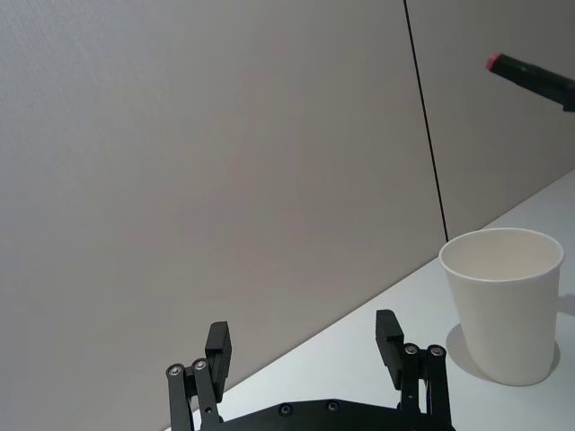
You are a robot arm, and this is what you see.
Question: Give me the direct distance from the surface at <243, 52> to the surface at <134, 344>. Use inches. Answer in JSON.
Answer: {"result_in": 11.9}

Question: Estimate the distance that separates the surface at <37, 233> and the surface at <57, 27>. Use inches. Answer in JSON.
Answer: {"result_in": 6.5}

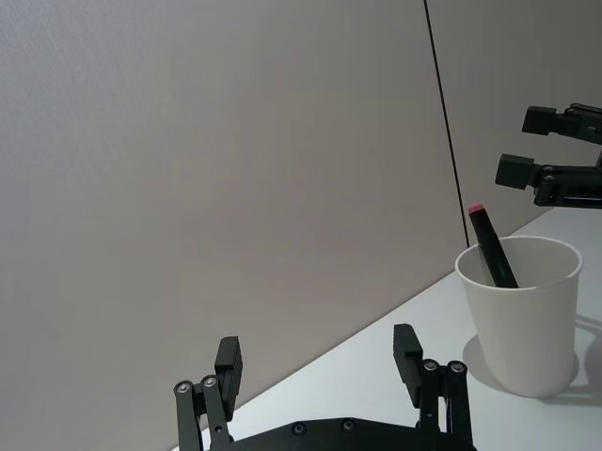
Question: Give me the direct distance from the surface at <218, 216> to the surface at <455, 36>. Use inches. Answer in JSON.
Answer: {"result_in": 14.5}

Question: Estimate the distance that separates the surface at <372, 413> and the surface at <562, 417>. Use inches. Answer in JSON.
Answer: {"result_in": 5.8}

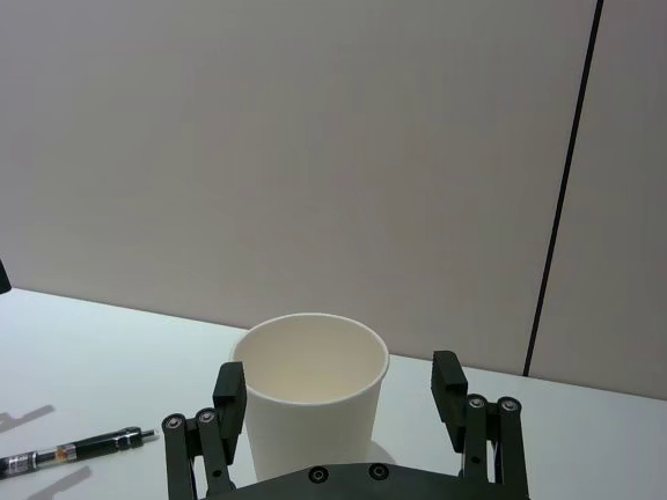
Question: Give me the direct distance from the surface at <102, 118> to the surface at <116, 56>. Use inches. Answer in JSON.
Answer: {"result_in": 2.5}

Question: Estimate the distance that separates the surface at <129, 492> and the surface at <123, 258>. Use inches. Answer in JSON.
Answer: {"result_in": 10.3}

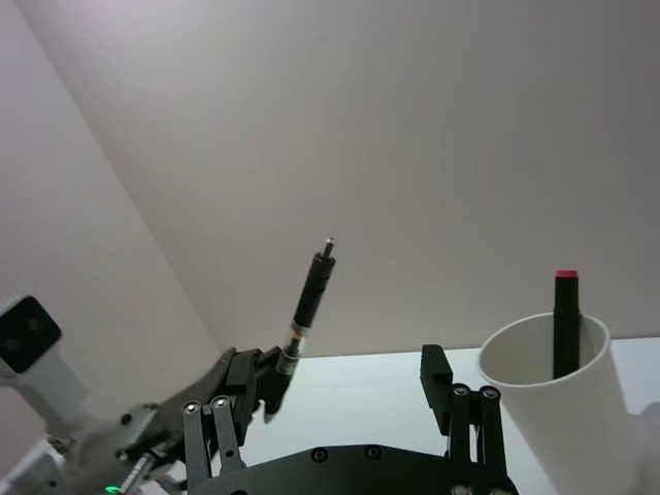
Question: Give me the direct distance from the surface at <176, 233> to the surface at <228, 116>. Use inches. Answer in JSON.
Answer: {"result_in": 13.7}

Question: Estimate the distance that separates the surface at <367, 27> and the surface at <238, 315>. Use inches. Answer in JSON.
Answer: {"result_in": 24.2}

